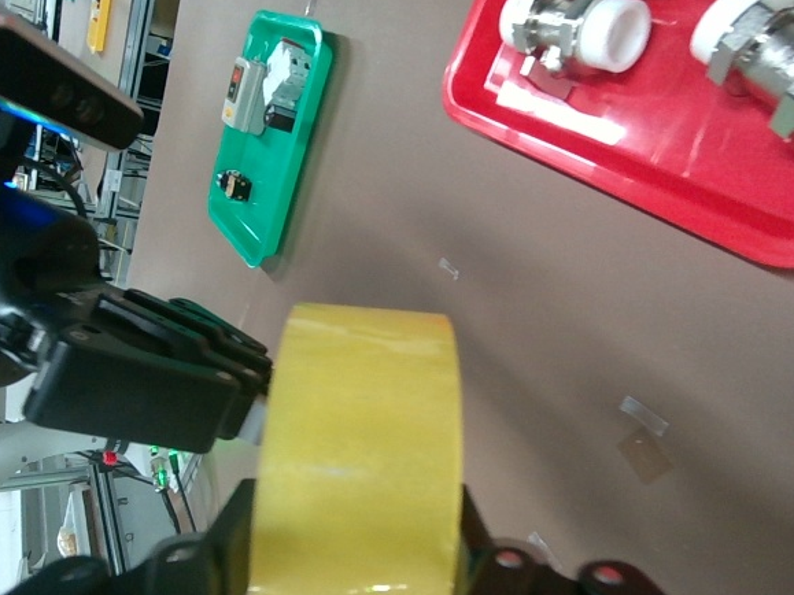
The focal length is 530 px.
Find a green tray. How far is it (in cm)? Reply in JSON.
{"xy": [270, 156], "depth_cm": 77.1}
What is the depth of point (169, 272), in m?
1.17
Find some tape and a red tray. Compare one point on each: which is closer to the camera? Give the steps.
Tape: at (358, 484), depth ≈ 12.6 cm
Red tray: at (652, 135), depth ≈ 33.6 cm
Compare the depths: 12.6 < 33.6
Answer: tape
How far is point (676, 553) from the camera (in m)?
0.32
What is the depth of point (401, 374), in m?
0.14
